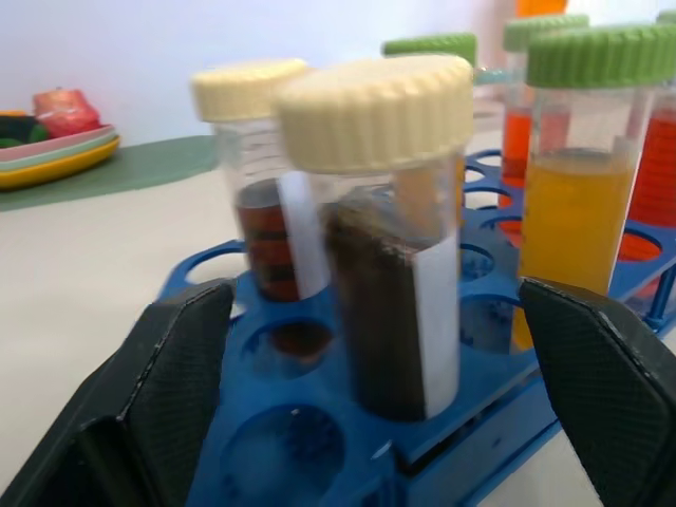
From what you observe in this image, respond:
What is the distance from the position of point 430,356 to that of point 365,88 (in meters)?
0.056

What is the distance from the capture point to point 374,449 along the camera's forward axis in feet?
0.301

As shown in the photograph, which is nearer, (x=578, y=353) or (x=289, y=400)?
(x=578, y=353)

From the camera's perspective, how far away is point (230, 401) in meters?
0.109

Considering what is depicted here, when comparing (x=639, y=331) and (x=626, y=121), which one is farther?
(x=626, y=121)

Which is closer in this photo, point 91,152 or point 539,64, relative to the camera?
point 539,64

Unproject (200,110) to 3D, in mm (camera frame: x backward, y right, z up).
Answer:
(-118, -39, 41)

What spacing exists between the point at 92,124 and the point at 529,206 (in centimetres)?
59.5

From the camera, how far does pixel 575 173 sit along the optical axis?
11.1 cm

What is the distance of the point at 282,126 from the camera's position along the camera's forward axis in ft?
0.229

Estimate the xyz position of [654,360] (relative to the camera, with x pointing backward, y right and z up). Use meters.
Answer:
(-0.061, 0.046, -0.015)

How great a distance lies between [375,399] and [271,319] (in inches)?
2.10

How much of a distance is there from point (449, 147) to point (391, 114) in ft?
0.040

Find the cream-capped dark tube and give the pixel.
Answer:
(389, 233)

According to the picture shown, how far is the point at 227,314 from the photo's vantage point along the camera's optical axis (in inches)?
3.86

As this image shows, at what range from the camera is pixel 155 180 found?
455 millimetres

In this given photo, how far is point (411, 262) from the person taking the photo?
0.252ft

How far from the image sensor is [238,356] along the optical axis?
12.6 centimetres
